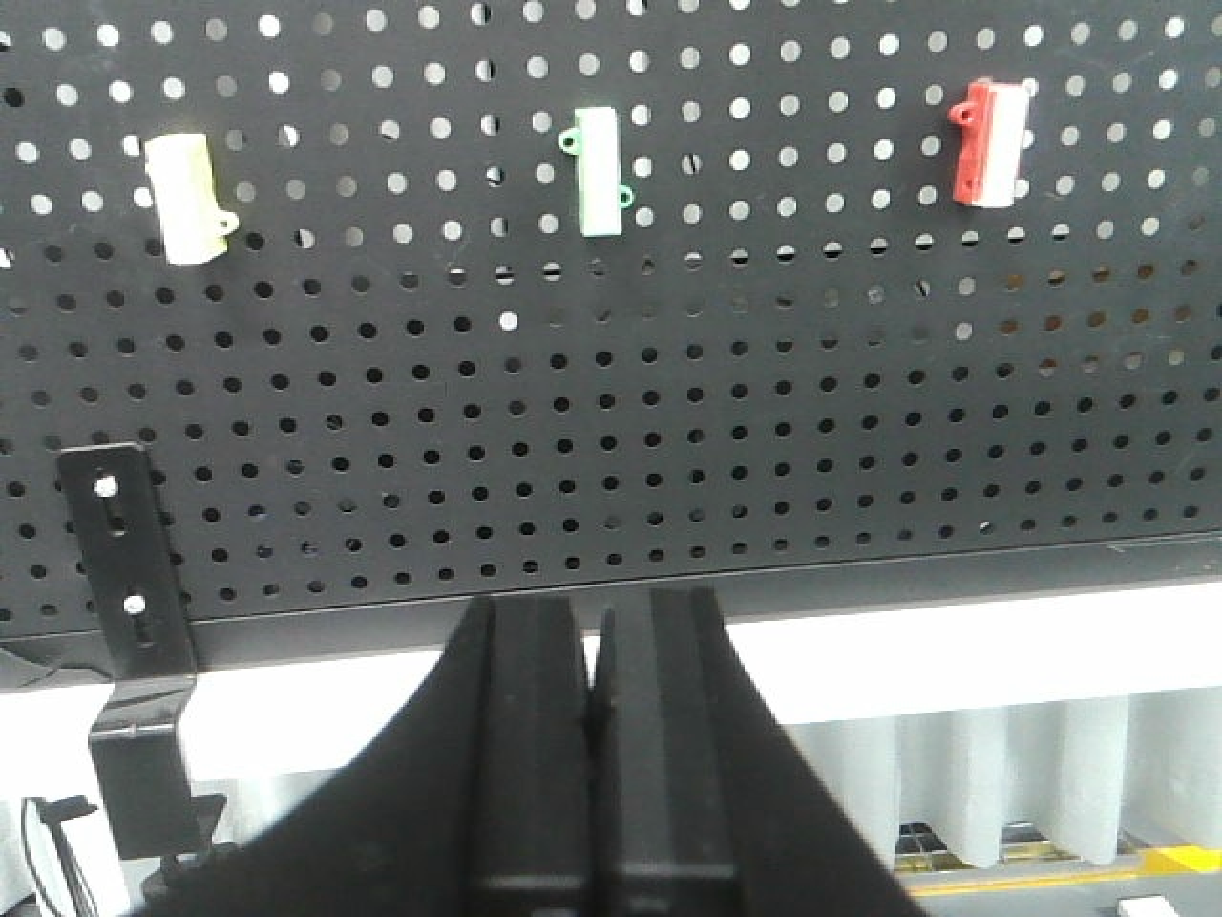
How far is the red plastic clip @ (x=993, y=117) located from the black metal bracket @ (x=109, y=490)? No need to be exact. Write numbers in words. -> Thirteen inches
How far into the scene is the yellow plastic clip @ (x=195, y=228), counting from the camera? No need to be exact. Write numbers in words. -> Eleven inches
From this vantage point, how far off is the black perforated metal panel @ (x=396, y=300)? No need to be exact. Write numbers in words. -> Thirteen inches
